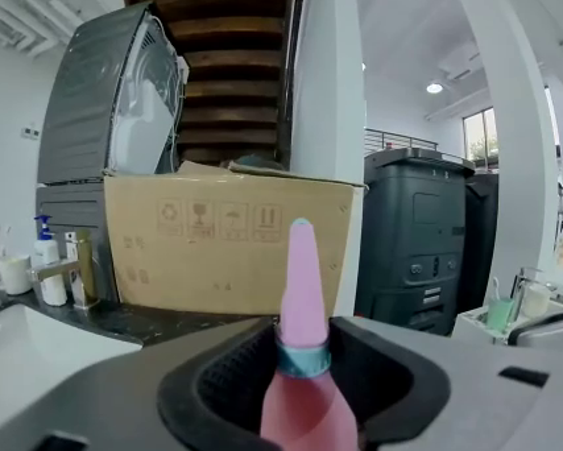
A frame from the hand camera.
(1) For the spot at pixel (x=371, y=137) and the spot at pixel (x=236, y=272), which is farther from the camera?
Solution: Farther: the spot at pixel (x=371, y=137)
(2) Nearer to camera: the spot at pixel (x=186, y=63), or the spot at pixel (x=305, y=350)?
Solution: Closer: the spot at pixel (x=305, y=350)
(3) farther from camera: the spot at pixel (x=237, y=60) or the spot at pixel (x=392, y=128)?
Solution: The spot at pixel (x=392, y=128) is more distant.
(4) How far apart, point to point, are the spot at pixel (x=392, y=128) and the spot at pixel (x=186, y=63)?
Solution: Straight line: 217.3 inches.
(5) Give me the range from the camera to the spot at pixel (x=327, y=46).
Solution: I'd say 25.0 inches.
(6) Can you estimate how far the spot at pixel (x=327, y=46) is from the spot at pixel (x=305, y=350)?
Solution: Estimated: 38.4 inches.
